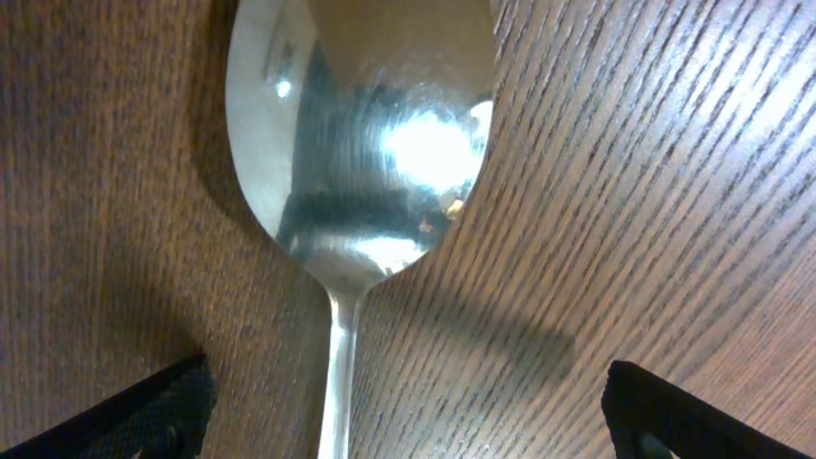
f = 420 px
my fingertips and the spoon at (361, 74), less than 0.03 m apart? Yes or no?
no

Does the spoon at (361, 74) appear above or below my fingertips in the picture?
above

